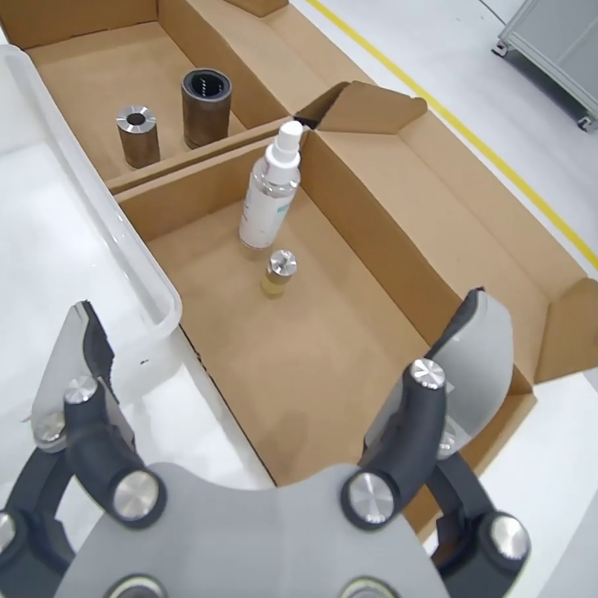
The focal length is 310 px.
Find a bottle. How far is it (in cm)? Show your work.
Pixel: (269, 191)
Edge pixels: (250, 176), (296, 191)
Apparent size = √((296 - 250)² + (191 - 176)²) = 48 px
Actual size ≈ 4.0 cm
Distance from the camera = focal length · actual size / apparent size = 310 · 4.0 / 48 = 25.8 cm
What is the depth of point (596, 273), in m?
1.410
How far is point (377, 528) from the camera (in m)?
0.054
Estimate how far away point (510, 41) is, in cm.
222.2
